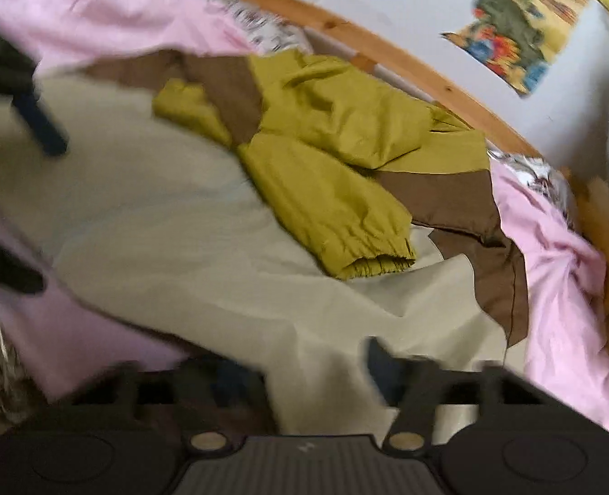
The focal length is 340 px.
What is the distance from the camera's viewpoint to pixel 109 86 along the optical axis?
0.30 metres

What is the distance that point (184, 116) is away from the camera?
0.30m

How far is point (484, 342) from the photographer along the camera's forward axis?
0.599ft

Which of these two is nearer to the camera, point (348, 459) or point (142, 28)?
point (348, 459)

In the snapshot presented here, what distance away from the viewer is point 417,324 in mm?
186

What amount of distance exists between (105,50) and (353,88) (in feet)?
1.15

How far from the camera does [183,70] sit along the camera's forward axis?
0.39 meters

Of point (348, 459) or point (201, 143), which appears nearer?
point (348, 459)

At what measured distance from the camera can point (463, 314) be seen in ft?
0.66

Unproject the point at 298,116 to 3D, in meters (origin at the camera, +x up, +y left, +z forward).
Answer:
(0.149, 0.008, 0.365)

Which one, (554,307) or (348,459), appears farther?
(554,307)

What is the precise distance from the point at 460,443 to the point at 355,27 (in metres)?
0.73

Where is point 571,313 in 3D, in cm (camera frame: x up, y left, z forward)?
(-7.2, -30.8, 29.3)

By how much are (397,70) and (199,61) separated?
39.4cm

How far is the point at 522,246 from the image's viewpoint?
1.247 feet

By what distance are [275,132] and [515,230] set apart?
33.3cm

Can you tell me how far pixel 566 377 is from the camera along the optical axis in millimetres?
203
